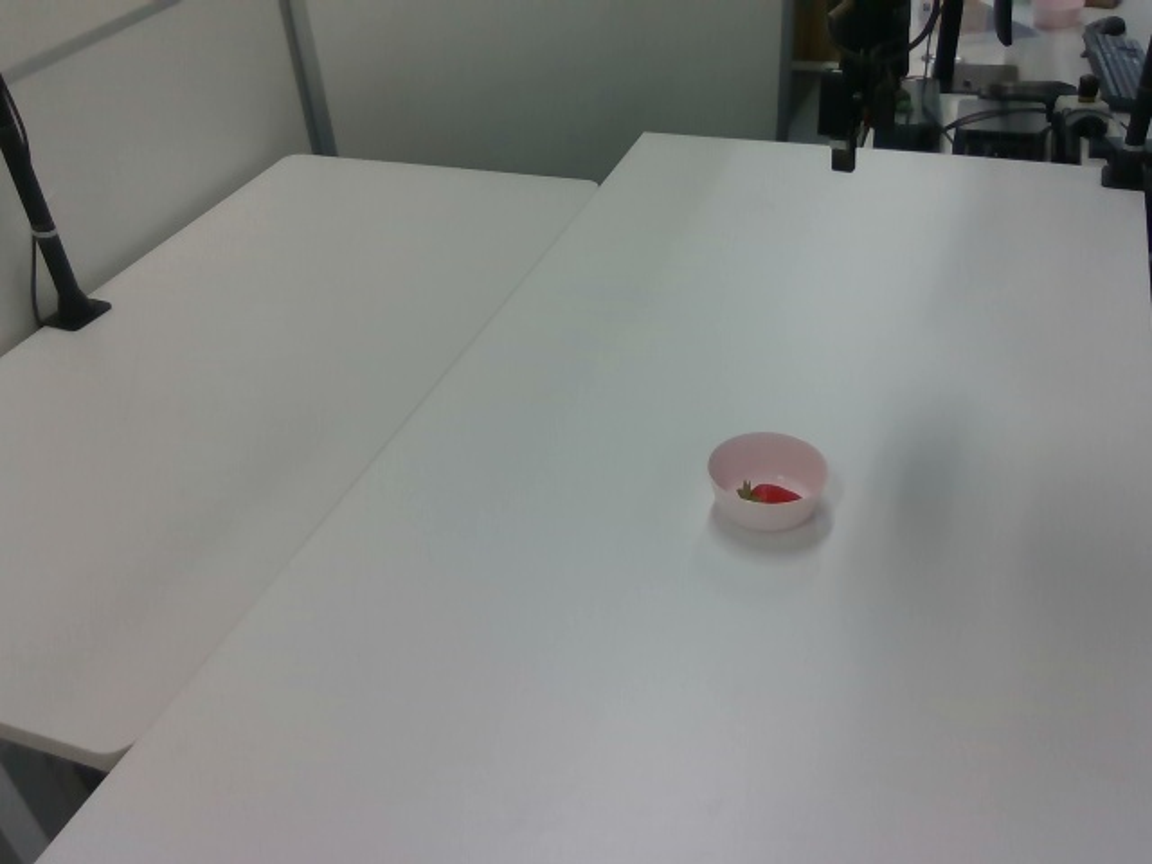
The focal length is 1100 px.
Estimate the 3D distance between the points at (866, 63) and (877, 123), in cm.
11.6
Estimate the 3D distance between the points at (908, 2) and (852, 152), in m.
0.135
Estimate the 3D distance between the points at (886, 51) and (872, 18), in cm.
6.6
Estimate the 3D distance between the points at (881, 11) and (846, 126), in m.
0.099
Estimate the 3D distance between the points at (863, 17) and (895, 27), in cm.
3.2
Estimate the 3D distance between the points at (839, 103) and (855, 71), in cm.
3.4
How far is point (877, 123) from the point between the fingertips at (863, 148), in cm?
4.5
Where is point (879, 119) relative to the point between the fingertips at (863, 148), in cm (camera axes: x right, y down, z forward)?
2.1, -3.4, 2.1
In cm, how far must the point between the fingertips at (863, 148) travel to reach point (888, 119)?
4.6
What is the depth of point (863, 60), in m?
0.976
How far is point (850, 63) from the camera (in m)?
0.983
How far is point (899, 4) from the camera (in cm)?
94.7
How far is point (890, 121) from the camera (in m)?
1.082
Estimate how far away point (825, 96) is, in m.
0.978
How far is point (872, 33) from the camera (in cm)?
95.7
